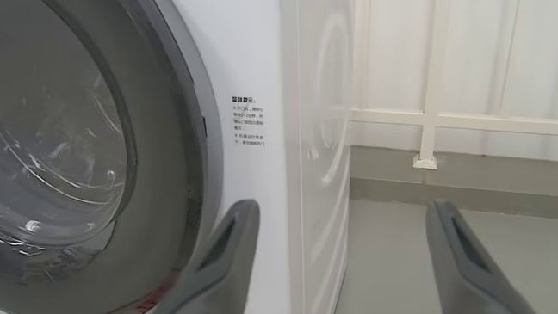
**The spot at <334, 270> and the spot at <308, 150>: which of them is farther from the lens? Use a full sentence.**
Looking at the spot at <334, 270> and the spot at <308, 150>, the one further back is the spot at <334, 270>.

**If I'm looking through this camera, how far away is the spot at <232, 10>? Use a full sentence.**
Looking through the camera, the spot at <232, 10> is about 388 millimetres away.

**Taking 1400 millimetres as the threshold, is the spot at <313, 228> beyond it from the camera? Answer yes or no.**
No.

